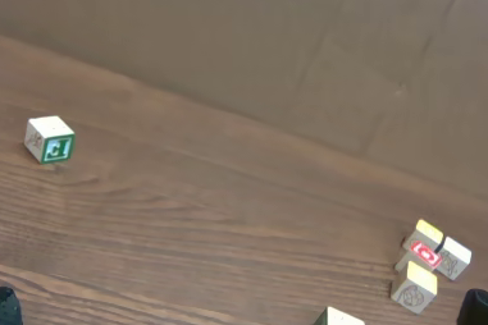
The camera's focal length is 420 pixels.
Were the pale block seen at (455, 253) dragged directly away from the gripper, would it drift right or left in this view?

right

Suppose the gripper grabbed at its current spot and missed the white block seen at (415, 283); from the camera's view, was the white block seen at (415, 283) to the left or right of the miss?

right

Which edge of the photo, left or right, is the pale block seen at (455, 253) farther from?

left

